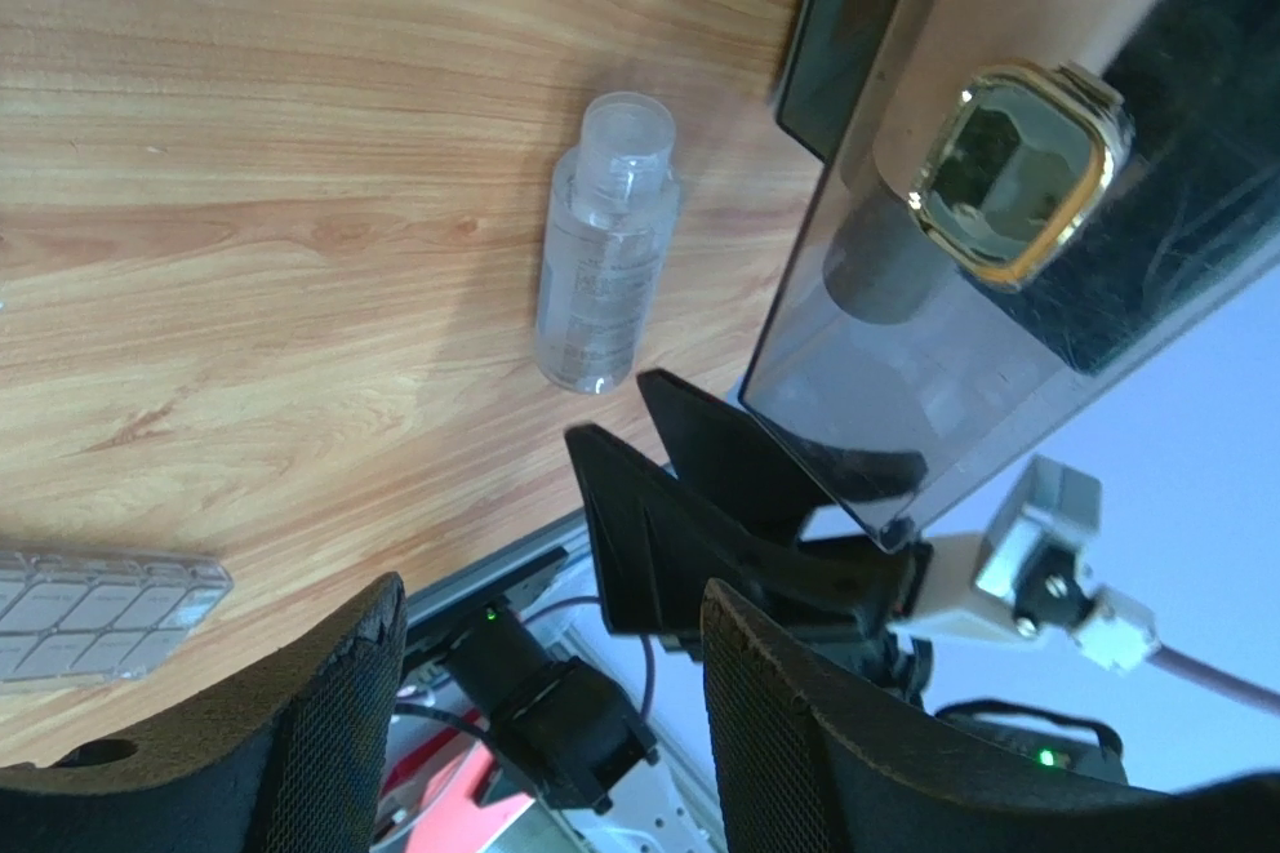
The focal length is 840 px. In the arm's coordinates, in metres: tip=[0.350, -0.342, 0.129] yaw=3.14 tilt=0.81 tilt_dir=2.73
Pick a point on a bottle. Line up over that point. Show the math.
Bottle: at (613, 204)
Going straight down, the gripper lands at: (194, 212)
Error right in the picture ≈ 0.107 m
Error up in the picture ≈ -0.058 m
Picture right, in the arm's axes = (cos(yaw), sin(yaw)) = (cos(3.14), sin(3.14)) = (-1.000, 0.002)
Picture up, in the arm's axes = (-sin(yaw), cos(yaw)) = (-0.002, -1.000)
Move = error right × picture right + error up × picture up = 0.107 × (-1.000, 0.002) + (-0.058) × (-0.002, -1.000) = (-0.107, 0.058) m
Target = tip + move = (0.350, -0.342) + (-0.107, 0.058) = (0.243, -0.284) m
Length of the move = √((-0.107)² + 0.058²) = 0.122 m
Already lined up (within 0.02 m)? 0.122 ≥ 0.02, so no
